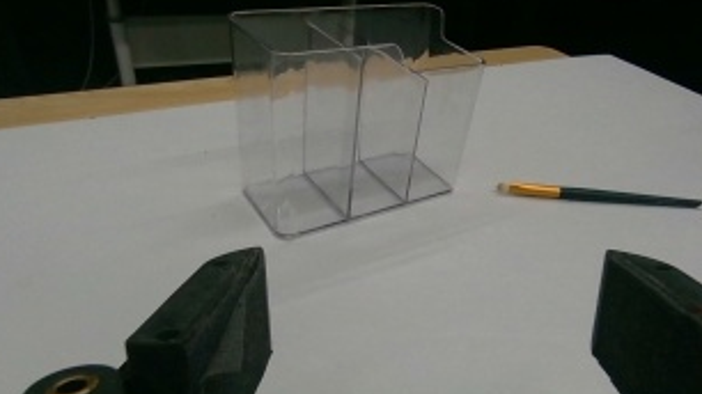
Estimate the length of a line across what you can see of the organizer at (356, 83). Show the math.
Actual span ≈ 13.1 cm
Edge pixels: (240, 126), (472, 113)
Span in the image = √((472 − 240)² + (126 − 113)²) = 232 px
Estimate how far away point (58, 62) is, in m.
1.535
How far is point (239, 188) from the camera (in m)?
0.306
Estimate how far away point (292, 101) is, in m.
0.225
